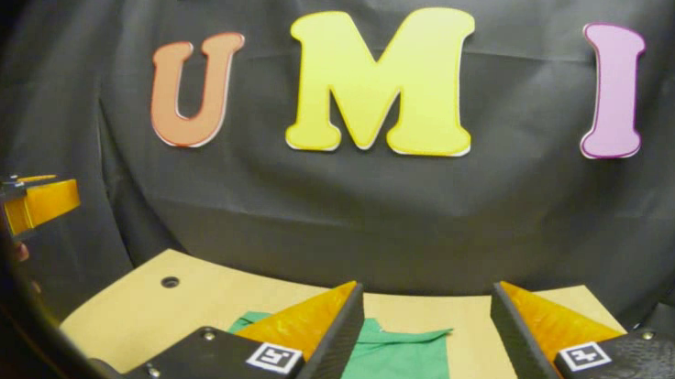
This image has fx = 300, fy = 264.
Of the point at column 245, row 330 and the point at column 369, row 132, the camera is farther from the point at column 369, row 132.
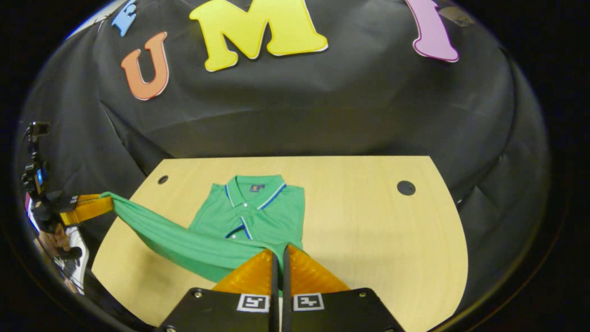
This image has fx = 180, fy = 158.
Of the point at column 359, row 121 and the table seen at column 385, row 244, the camera is farther from the point at column 359, row 121.
